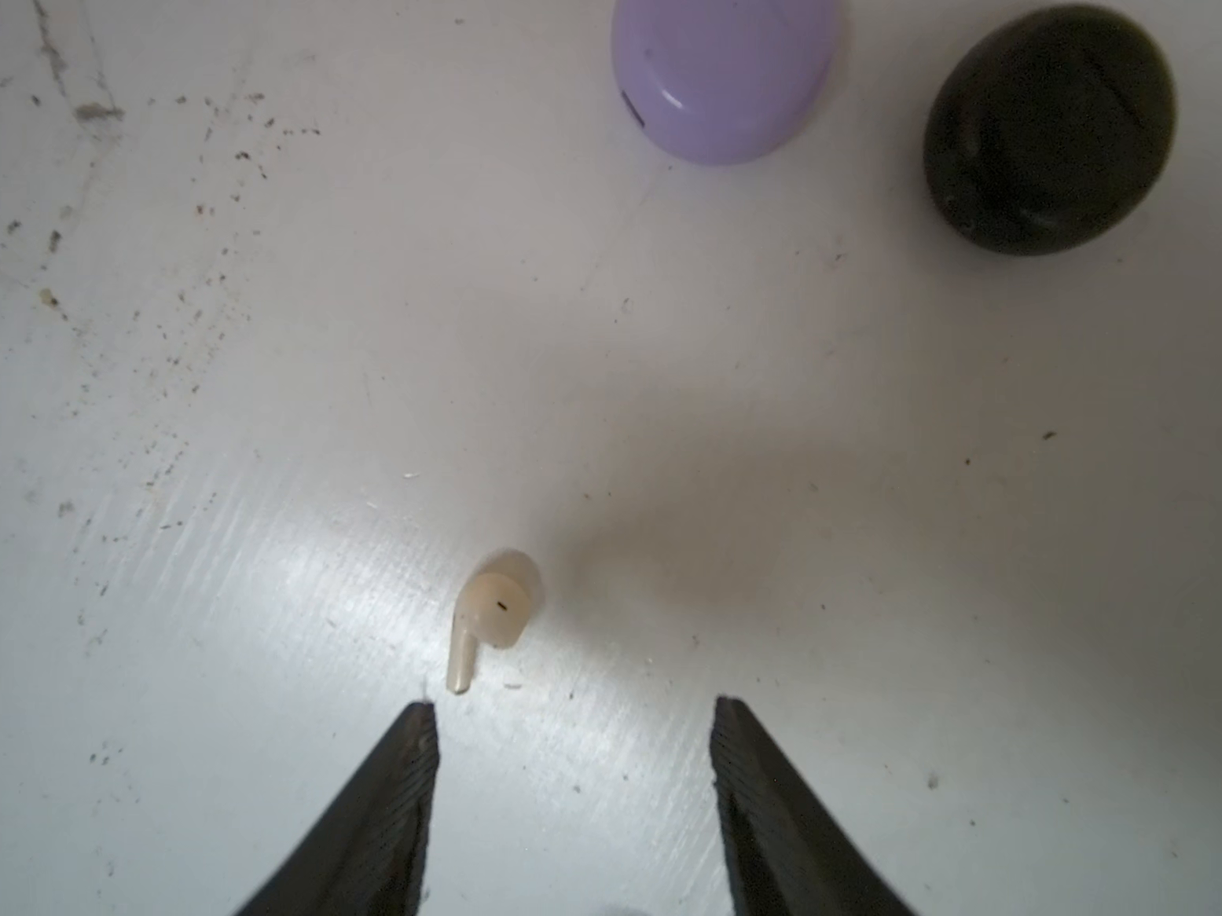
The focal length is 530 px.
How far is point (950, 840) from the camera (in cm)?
14.1
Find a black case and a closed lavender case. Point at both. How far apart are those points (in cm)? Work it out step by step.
Black case: at (1051, 129), depth ≈ 11.4 cm
Closed lavender case: at (722, 62), depth ≈ 11.1 cm
Gap across the image ≈ 7.2 cm
Depth gap = 11.4 − 11.1 = 0.3 cm
Distance = √(gap across the image² + depth gap²) = √(7.2² + 0.3²) = 7.2 cm
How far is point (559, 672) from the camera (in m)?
0.139
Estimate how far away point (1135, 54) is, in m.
0.113
